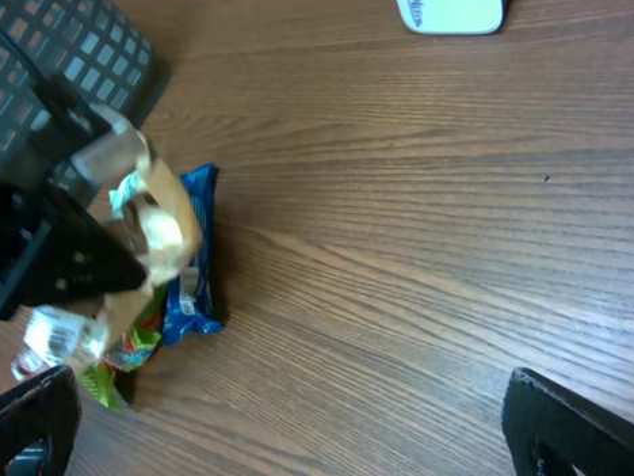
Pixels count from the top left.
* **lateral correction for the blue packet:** 9.5 centimetres to the left
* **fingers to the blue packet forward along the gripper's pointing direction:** 26.7 centimetres
